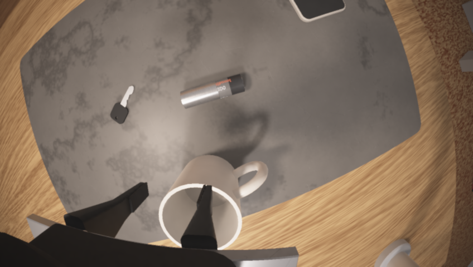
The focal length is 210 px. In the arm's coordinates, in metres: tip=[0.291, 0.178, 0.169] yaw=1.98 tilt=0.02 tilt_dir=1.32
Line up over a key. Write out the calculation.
Key: pixel (121, 108)
Where the gripper would land: (199, 151)
Offset right in the image ≈ -0.101 m
Offset up in the image ≈ 0.056 m
Image right, in the arm's axes = (cos(yaw), sin(yaw)) = (cos(1.98), sin(1.98)) = (-0.398, 0.917)
Image up, in the arm's axes = (-sin(yaw), cos(yaw)) = (-0.917, -0.398)
Move = offset right × image right + offset up × image up = -0.101 × (-0.398, 0.917) + 0.056 × (-0.917, -0.398) = (-0.011, -0.115) m
New position = tip + move = (0.291, 0.178) + (-0.011, -0.115) = (0.280, 0.063) m
Length of the move = √((-0.011)² + (-0.115)²) = 0.116 m
Lined up before the move (within 0.02 m)? 0.116 ≥ 0.02, so no
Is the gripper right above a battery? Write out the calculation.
Battery: pixel (212, 91)
Where the gripper would land: (199, 151)
Offset right in the image ≈ 0.019 m
Offset up in the image ≈ 0.070 m
Image right, in the arm's axes = (cos(yaw), sin(yaw)) = (cos(1.98), sin(1.98)) = (-0.398, 0.917)
Image up, in the arm's axes = (-sin(yaw), cos(yaw)) = (-0.917, -0.398)
Move = offset right × image right + offset up × image up = 0.019 × (-0.398, 0.917) + 0.070 × (-0.917, -0.398) = (-0.072, -0.010) m
New position = tip + move = (0.291, 0.178) + (-0.072, -0.010) = (0.219, 0.168) m
Length of the move = √((-0.072)² + (-0.010)²) = 0.073 m
Lined up (within 0.02 m)? 0.073 ≥ 0.02, so no
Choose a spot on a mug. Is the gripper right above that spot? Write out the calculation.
Mug: pixel (222, 207)
Where the gripper would land: (199, 151)
Offset right in the image ≈ 0.026 m
Offset up in the image ≈ -0.070 m
Image right, in the arm's axes = (cos(yaw), sin(yaw)) = (cos(1.98), sin(1.98)) = (-0.398, 0.917)
Image up, in the arm's axes = (-sin(yaw), cos(yaw)) = (-0.917, -0.398)
Move = offset right × image right + offset up × image up = 0.026 × (-0.398, 0.917) + (-0.070) × (-0.917, -0.398) = (0.054, 0.052) m
New position = tip + move = (0.291, 0.178) + (0.054, 0.052) = (0.345, 0.230) m
Length of the move = √(0.054² + 0.052²) = 0.075 m
Lined up (within 0.02 m)? 0.075 ≥ 0.02, so no
